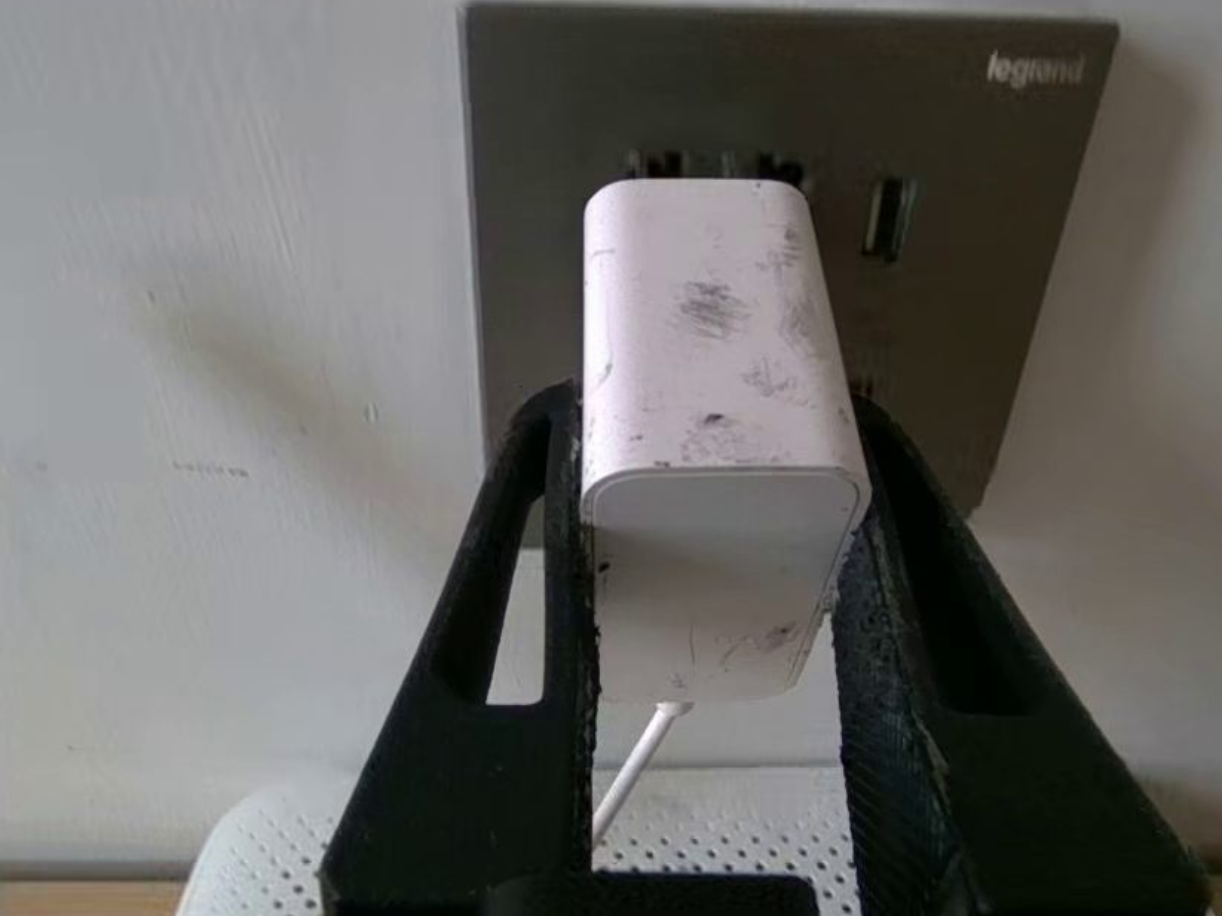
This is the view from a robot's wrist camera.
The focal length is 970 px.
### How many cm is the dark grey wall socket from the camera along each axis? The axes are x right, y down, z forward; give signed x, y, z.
[4.1, -4.8, 13.3]

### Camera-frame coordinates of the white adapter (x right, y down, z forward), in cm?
[1.0, 0.0, 9.6]

